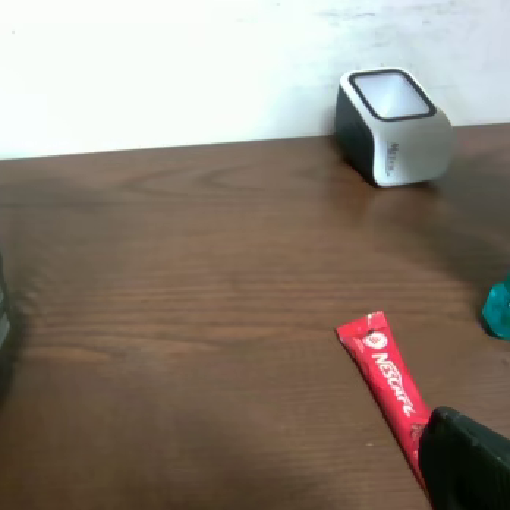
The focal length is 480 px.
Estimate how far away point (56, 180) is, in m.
0.535
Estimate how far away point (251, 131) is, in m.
0.594
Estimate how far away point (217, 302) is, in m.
0.364
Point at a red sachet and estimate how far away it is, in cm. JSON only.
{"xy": [365, 336], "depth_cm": 31.3}
